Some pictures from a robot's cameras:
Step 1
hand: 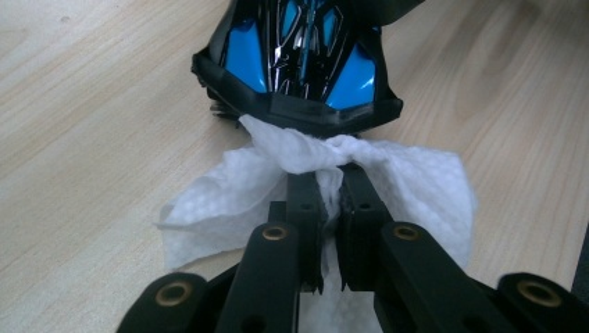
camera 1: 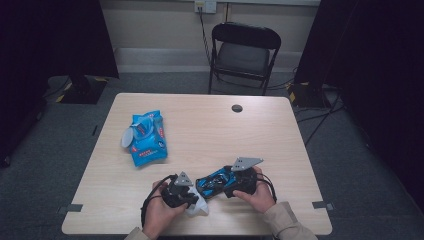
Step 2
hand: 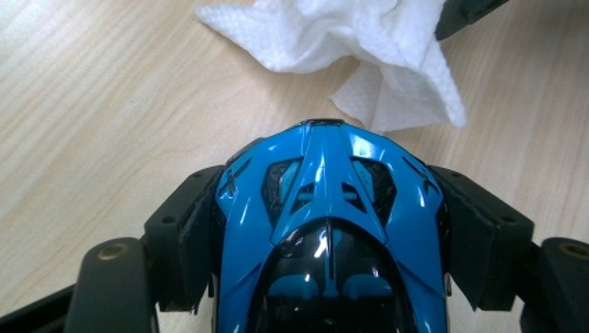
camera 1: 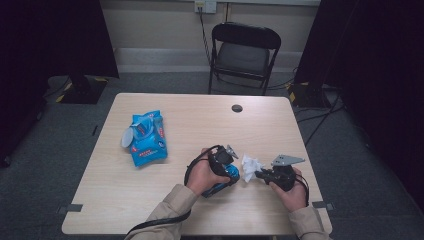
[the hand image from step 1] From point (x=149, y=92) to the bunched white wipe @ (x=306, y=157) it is 77 mm.
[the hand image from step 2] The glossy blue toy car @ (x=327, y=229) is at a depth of 74 mm.
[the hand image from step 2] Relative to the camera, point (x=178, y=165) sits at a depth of 129 mm.
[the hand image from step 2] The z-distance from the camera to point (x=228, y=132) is 135 mm.
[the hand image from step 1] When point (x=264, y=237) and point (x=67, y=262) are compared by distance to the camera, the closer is point (x=264, y=237).
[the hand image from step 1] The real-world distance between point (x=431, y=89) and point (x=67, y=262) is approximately 166 mm.
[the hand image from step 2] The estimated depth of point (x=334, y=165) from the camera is 79 mm.
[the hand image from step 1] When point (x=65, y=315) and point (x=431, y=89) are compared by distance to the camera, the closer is point (x=65, y=315).
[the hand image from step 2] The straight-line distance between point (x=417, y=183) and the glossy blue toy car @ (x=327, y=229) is 27 mm.
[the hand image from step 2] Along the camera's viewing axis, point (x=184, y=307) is 68 mm out.
